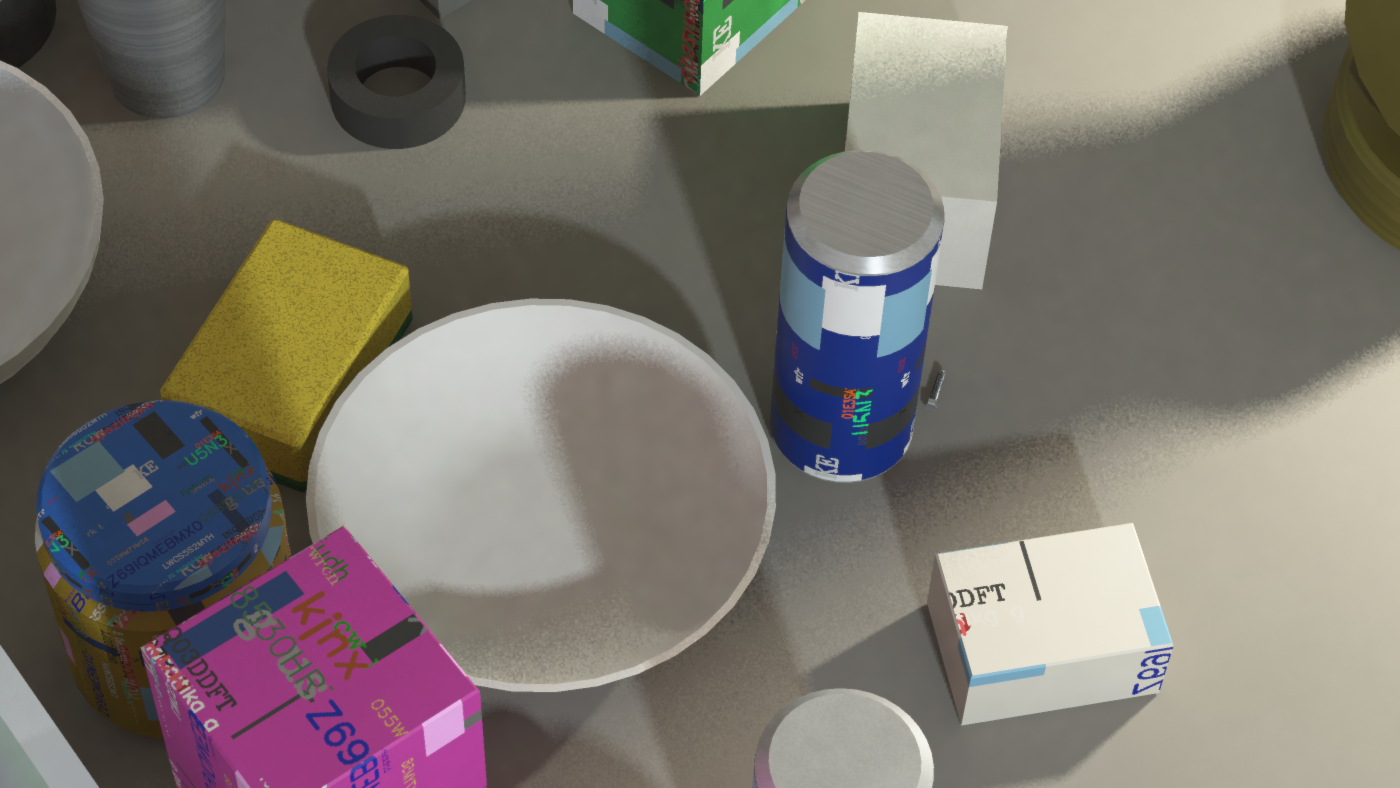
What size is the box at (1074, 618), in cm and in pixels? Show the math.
Physical size: about 7.7 cm
Edges: (938, 641), (1159, 604)
Apparent size = sqrt((1159 - 938)^2 + (641 - 604)^2) = 224 px
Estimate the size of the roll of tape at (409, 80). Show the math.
Physical size: about 5.3 cm
Edges: (329, 85), (464, 77)
Apparent size = sqrt((464 - 329)^2 + (85 - 77)^2) = 135 px
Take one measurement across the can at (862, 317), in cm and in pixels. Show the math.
Physical size: about 5.2 cm
Edges: (779, 305), (928, 327)
Apparent size = sqrt((928 - 779)^2 + (327 - 305)^2) = 151 px
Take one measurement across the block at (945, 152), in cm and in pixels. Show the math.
Physical size: about 5.7 cm
Edges: (846, 143), (999, 158)
Apparent size = sqrt((999 - 846)^2 + (158 - 143)^2) = 154 px
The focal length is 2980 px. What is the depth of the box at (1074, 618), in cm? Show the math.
Depth = focal length * physical size / apparent size = 2980 * 7.7 / 224 = 102.4 cm
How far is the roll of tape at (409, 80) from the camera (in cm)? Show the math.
Depth = focal length * physical size / apparent size = 2980 * 5.3 / 135 = 117.0 cm
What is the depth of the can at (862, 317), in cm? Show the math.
Depth = focal length * physical size / apparent size = 2980 * 5.2 / 151 = 102.6 cm
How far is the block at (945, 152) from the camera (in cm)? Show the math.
Depth = focal length * physical size / apparent size = 2980 * 5.7 / 154 = 110.3 cm
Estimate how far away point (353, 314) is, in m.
1.090
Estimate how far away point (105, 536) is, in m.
0.955
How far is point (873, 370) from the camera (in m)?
1.031
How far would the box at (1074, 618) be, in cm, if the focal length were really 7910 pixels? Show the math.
Depth = focal length * physical size / apparent size = 7910 * 7.7 / 224 = 271.9 cm
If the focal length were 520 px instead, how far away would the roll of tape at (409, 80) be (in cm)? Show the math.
Depth = focal length * physical size / apparent size = 520 * 5.3 / 135 = 20.4 cm
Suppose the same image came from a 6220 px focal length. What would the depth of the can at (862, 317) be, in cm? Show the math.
Depth = focal length * physical size / apparent size = 6220 * 5.2 / 151 = 214.2 cm
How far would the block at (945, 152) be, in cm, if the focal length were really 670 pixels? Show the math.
Depth = focal length * physical size / apparent size = 670 * 5.7 / 154 = 24.8 cm
